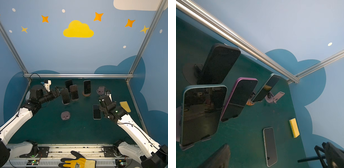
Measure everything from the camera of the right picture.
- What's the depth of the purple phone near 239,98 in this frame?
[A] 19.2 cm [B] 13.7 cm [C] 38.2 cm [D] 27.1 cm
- D
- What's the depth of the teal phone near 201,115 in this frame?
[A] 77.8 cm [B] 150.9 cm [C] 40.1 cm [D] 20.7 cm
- D
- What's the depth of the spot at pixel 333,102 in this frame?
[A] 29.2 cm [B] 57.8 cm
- B
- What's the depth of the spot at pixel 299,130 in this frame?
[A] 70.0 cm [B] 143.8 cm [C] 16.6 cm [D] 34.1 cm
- A
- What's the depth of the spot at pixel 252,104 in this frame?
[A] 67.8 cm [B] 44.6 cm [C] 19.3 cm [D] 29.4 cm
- B
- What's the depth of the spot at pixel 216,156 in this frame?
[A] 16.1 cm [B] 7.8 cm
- B
